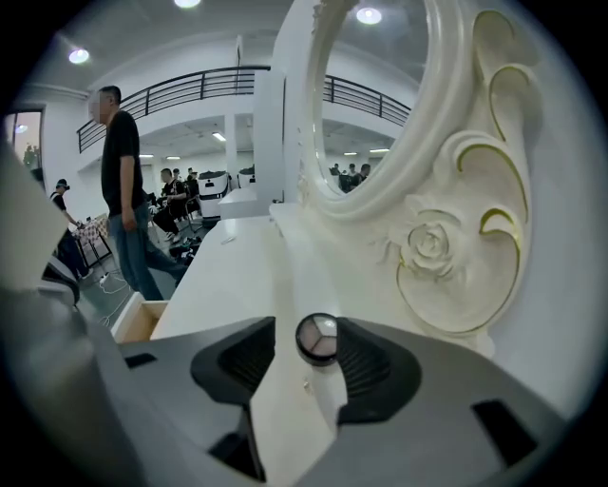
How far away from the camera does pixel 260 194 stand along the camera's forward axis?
123.3cm

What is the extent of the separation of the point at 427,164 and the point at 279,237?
0.507 m

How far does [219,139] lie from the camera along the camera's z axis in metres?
3.353

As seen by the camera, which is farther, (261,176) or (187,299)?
(261,176)

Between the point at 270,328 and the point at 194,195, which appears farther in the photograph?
the point at 194,195

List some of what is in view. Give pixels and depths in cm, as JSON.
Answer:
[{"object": "round compact", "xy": [316, 339], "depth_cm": 12.3}]

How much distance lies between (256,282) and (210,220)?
2.877 meters

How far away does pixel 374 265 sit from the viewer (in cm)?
21.0

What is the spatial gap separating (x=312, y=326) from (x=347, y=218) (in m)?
0.196

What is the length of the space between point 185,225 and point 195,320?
340.0 centimetres

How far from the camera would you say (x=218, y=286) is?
0.313m

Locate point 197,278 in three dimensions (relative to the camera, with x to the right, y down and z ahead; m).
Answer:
(-0.292, 0.088, 0.330)

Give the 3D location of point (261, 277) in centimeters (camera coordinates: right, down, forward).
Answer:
(-11.2, 8.1, 35.4)

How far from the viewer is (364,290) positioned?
7.99 inches

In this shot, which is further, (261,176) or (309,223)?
(261,176)

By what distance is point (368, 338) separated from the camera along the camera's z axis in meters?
0.062

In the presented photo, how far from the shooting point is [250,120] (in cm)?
279.2

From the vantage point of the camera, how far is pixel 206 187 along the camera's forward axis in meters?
2.233
